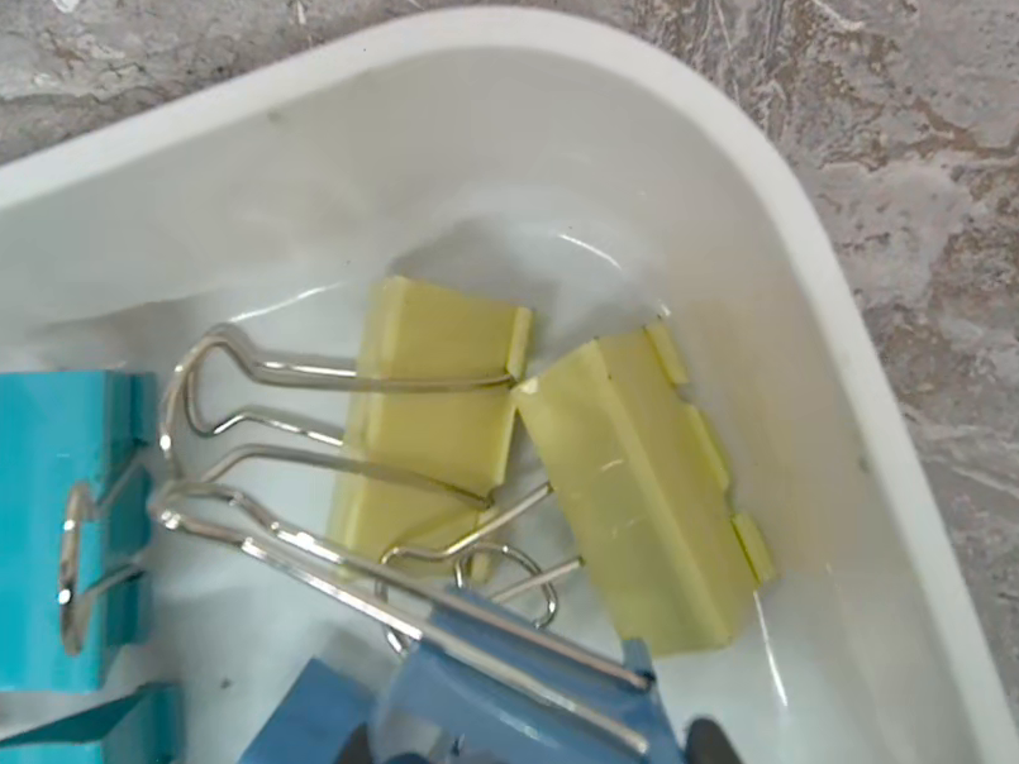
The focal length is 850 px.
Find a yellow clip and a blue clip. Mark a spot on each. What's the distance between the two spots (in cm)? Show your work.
Yellow clip: pixel (680, 567), depth ≈ 15.1 cm
Blue clip: pixel (55, 535), depth ≈ 14.9 cm
Difference in the image plane ≈ 11.0 cm
Depth difference = 15.1 - 14.9 = 0.2 cm
Total distance = √(difference in the image plane² + depth difference²) = √(11.0² + 0.2²) = 11.0 cm
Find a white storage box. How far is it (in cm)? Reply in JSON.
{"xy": [494, 151], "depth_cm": 15.0}
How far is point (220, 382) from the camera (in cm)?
18.1
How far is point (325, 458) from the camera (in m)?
0.175
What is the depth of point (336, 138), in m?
0.135
